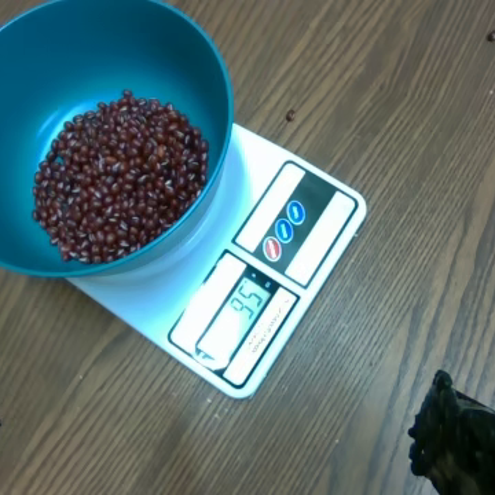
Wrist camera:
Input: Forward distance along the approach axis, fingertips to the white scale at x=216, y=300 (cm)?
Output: 16.5 centimetres along the approach axis.
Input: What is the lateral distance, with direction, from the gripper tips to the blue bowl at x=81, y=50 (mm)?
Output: Approximately 84 millimetres to the left.
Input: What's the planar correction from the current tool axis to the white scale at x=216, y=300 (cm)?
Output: Go 0.2 centimetres to the right and 7.9 centimetres down.
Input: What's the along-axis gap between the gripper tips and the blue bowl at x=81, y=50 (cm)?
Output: Still 23.8 centimetres.
